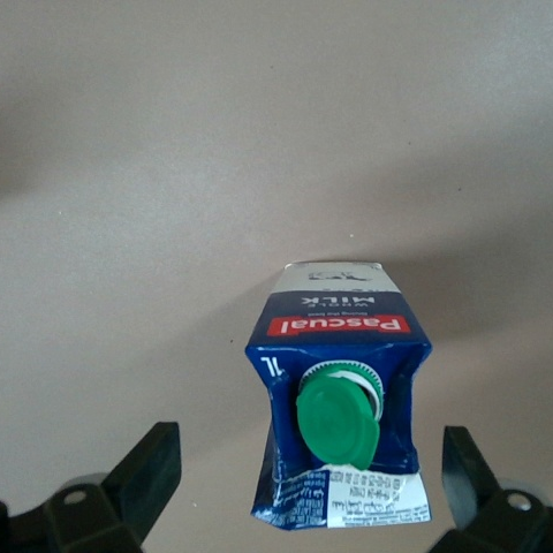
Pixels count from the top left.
Prompt: In the gripper's frame, what is the left/right and up/down move toward the milk at column 336, row 393? Measure in mm.
Response: Right by 9 millimetres; up by 25 millimetres

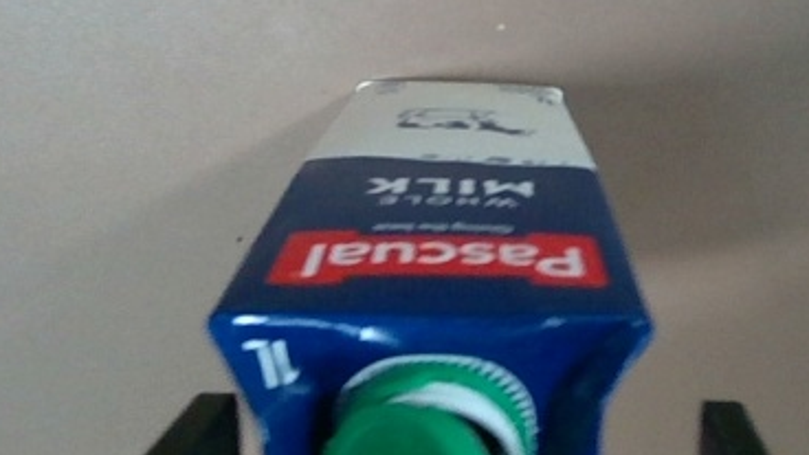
Prompt: In the gripper's frame, what is the left/right and up/down move toward the milk at column 440, row 253? Measure in mm.
Response: Left by 5 millimetres; up by 41 millimetres

